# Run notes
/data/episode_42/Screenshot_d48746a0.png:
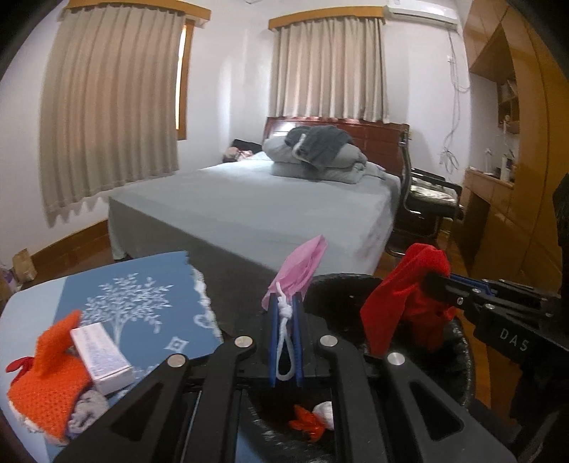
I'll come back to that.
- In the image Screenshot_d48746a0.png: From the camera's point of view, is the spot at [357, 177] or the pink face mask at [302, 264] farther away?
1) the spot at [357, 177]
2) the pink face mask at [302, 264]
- 1)
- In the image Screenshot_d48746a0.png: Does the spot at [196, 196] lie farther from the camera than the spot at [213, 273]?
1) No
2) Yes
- 2)
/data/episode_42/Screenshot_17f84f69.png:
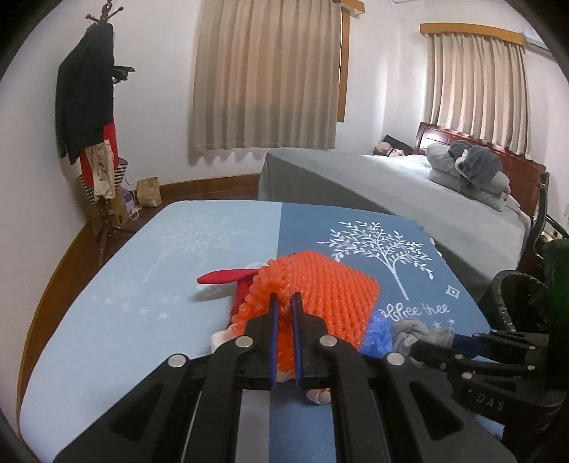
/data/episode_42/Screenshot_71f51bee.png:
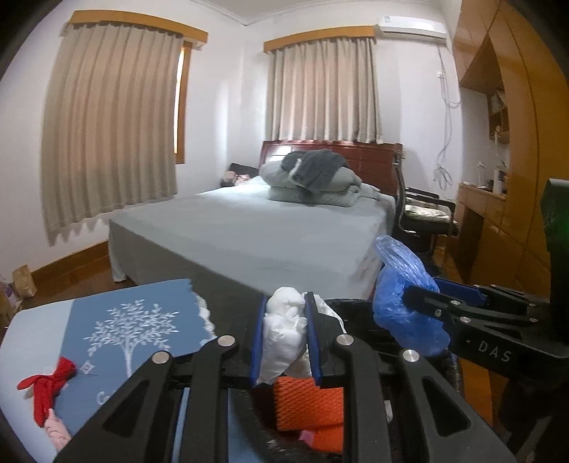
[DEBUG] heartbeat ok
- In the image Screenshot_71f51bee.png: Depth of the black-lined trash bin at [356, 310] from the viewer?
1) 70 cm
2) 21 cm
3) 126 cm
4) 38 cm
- 4)
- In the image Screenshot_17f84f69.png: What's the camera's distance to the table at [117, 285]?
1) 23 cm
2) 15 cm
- 1)
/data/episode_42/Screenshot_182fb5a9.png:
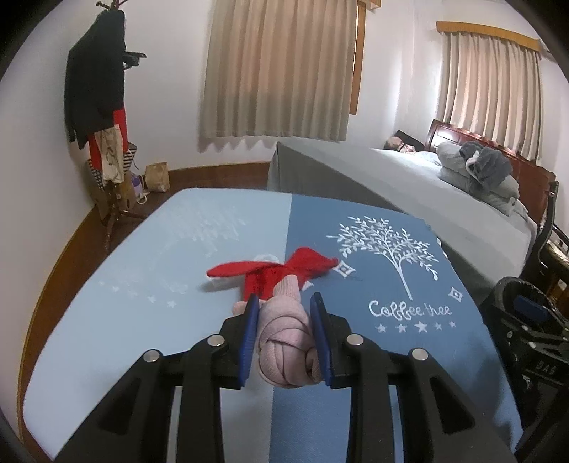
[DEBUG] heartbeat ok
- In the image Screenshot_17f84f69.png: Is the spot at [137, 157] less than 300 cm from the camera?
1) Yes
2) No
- 1)
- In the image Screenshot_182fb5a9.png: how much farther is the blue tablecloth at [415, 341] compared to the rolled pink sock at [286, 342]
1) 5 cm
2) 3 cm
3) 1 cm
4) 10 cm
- 4)
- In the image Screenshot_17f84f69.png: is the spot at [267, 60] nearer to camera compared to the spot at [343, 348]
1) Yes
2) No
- 2)
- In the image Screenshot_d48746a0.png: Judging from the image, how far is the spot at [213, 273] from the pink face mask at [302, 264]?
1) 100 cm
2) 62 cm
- 2)
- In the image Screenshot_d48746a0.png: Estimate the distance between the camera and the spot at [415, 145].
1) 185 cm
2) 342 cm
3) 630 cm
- 1)
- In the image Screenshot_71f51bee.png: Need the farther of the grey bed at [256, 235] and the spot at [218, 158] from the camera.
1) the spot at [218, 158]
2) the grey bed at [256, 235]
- 1)
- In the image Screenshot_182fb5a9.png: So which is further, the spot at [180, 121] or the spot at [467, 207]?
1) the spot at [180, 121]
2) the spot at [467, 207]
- 1)
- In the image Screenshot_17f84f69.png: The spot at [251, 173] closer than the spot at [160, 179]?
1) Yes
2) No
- 2)
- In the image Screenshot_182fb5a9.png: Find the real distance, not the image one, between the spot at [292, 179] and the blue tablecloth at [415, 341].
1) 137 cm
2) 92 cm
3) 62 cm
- 1)
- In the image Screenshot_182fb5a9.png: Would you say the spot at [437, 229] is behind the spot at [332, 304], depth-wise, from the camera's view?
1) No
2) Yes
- 2)
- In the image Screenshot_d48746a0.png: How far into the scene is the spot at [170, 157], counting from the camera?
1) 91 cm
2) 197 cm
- 2)
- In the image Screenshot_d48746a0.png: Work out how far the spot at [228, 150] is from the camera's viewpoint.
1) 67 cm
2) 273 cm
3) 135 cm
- 2)
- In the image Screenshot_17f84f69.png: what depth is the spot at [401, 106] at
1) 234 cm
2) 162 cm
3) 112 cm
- 1)
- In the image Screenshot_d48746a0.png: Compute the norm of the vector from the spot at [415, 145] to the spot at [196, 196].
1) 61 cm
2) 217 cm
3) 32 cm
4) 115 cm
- 2)
